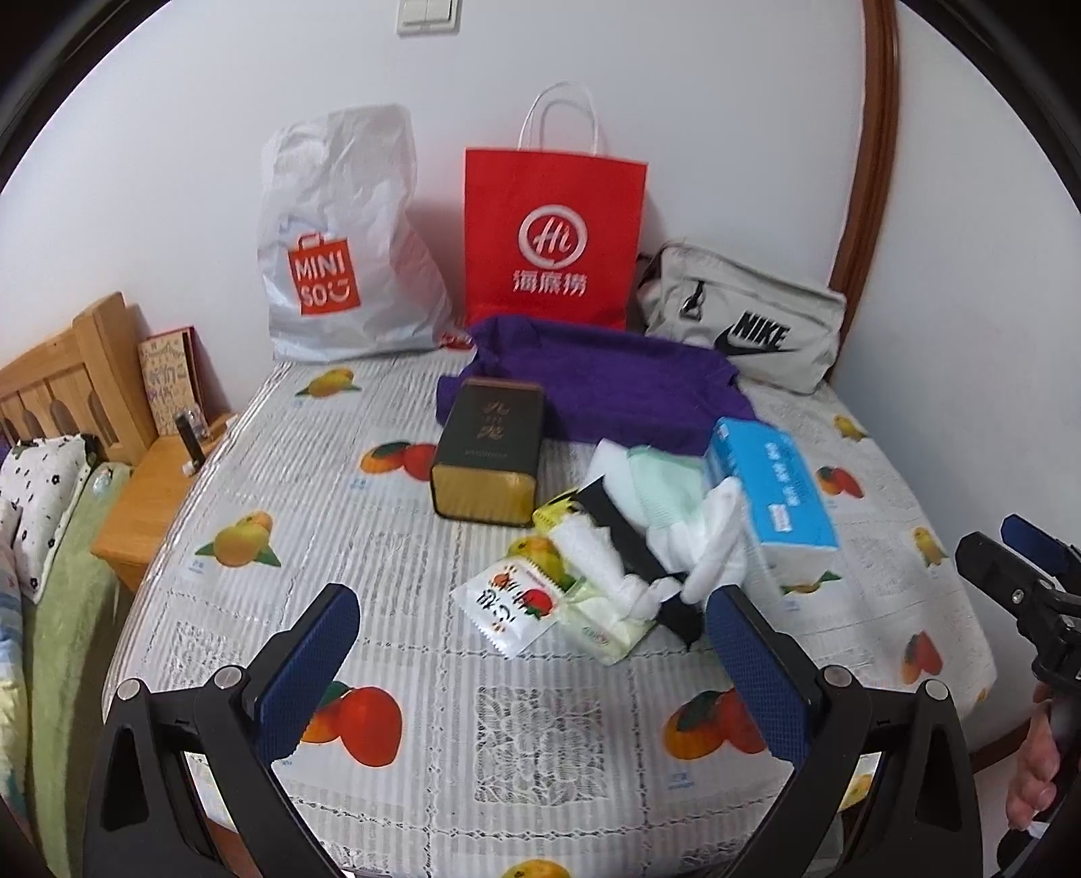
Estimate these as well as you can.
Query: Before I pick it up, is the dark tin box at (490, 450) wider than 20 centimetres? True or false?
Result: False
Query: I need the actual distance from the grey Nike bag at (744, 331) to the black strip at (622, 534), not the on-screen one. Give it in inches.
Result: Best guess: 16.6 inches.
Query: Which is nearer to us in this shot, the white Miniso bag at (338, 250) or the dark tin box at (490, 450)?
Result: The dark tin box.
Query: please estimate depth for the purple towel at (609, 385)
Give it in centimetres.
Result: Close to 49.7 centimetres.
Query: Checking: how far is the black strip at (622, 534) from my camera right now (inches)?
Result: Around 11.0 inches.
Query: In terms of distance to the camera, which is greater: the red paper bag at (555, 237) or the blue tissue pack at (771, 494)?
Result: The more distant is the red paper bag.
